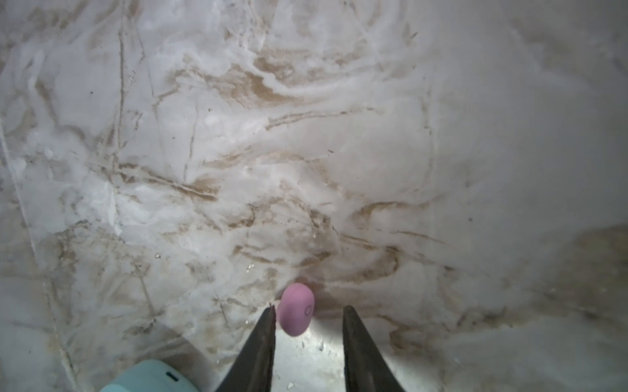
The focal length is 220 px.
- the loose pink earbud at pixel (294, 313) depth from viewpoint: 97 millimeters
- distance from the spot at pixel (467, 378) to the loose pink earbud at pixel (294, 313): 75 millimeters
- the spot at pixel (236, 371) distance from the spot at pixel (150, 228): 112 millimeters
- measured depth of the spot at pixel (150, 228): 138 millimeters
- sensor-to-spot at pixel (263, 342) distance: 73 millimeters
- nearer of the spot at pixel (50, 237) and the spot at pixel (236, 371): the spot at pixel (236, 371)
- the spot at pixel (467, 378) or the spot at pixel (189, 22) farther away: the spot at pixel (189, 22)
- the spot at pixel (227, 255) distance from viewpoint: 122 millimeters
